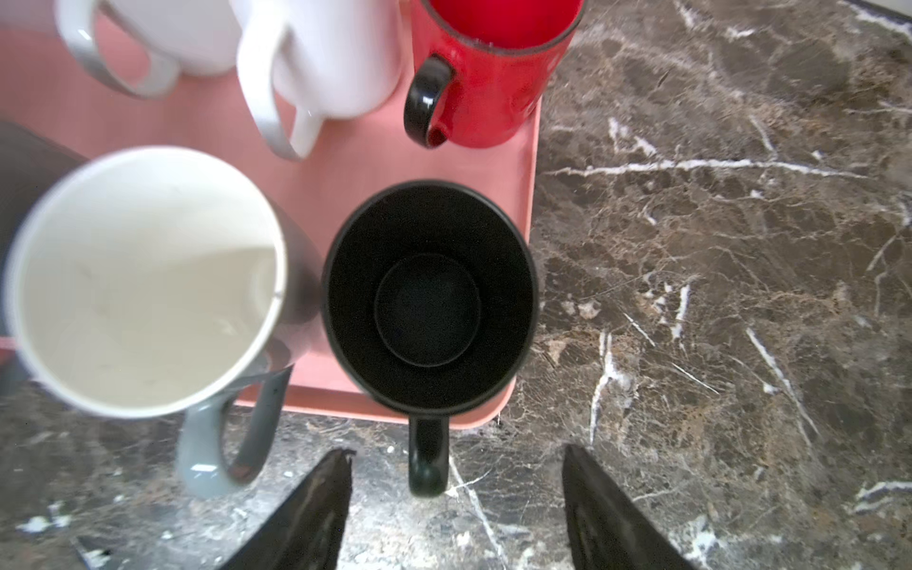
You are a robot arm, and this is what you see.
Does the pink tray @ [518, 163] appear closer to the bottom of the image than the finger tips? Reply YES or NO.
NO
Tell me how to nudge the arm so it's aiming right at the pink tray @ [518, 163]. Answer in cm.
Right: 4.8 cm, up: 5.6 cm
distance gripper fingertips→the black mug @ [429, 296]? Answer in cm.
11.9 cm
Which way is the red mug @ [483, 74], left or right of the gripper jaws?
Right
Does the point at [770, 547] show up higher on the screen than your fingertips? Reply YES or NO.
NO
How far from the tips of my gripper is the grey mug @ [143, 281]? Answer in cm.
14.2 cm
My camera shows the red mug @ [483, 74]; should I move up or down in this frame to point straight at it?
Up
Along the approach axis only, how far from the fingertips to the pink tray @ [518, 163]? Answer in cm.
17.9 cm
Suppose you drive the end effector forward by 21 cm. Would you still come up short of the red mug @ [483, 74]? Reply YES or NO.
NO
